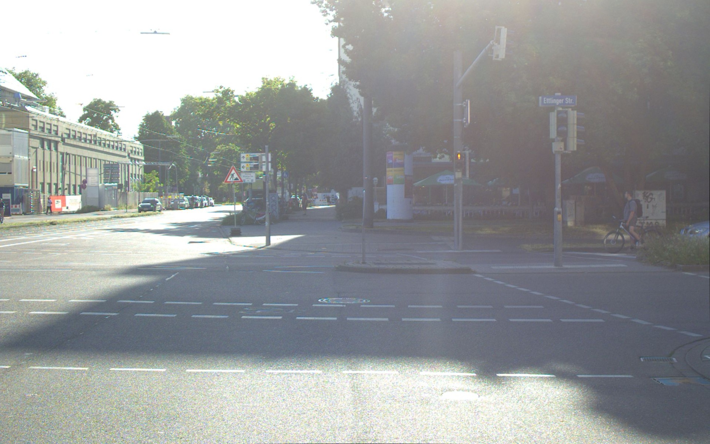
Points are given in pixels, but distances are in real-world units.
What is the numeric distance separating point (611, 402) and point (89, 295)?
424 inches

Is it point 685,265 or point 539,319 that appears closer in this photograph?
point 539,319

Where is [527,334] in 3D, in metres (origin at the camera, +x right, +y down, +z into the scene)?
(2.06, 1.37, 14.88)

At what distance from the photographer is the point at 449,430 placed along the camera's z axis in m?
8.75

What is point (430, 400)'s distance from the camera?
10022 mm

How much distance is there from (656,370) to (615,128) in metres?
31.9

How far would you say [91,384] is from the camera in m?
10.6

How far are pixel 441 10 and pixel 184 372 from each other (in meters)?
38.8

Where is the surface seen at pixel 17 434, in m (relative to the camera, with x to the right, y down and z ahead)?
(-2.19, 1.41, 8.28)

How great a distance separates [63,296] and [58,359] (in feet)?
23.0

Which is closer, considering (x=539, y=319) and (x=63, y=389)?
(x=63, y=389)

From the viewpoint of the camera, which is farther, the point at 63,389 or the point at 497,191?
the point at 497,191

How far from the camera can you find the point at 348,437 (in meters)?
8.37

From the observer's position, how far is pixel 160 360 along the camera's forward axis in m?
12.2

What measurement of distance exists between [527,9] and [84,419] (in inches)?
1524

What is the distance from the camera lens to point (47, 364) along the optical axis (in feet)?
38.5

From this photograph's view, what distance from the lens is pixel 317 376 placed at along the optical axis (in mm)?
11170

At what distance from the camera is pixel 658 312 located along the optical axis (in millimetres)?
17535

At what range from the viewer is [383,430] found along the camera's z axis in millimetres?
8730

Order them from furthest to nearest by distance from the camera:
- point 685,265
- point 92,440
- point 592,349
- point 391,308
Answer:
point 685,265 → point 391,308 → point 592,349 → point 92,440

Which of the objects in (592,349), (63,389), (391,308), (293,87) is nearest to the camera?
(63,389)

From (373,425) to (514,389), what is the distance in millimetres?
2183

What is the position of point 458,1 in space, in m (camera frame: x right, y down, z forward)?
(3.92, -7.92, 46.85)
